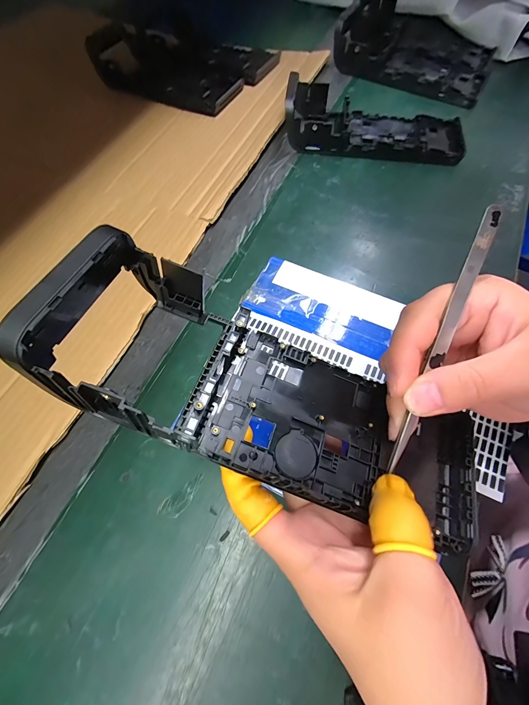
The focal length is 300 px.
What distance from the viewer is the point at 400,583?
0.327 ft

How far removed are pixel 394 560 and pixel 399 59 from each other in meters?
0.64

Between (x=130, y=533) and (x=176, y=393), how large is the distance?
10.3 cm

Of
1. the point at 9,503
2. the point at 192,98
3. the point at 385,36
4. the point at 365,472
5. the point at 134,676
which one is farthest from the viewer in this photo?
the point at 385,36

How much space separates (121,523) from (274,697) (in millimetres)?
137

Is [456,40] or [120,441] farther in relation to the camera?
[456,40]

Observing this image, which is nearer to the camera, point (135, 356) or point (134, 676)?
point (134, 676)

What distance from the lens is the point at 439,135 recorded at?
0.38 meters

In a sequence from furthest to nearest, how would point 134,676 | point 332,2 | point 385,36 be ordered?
point 332,2 → point 385,36 → point 134,676

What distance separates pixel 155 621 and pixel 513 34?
82.8 cm

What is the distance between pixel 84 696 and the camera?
16.9 centimetres

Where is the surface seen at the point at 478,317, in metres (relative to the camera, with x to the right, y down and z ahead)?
(0.098, -0.016, 0.138)

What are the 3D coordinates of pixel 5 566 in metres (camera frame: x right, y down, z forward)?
(-0.175, 0.145, 0.195)

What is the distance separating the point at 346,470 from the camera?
0.15 m

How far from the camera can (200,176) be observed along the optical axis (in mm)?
350

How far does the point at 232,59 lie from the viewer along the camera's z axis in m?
0.46

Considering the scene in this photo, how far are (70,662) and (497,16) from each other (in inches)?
34.65

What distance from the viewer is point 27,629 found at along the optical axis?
0.18 metres

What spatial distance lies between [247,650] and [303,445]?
140mm

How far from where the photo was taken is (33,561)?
0.20 m

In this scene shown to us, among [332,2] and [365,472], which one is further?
[332,2]

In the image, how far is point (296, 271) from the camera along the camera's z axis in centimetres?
28.5

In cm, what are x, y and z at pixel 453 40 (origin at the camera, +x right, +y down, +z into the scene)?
(30.7, -50.6, 49.3)
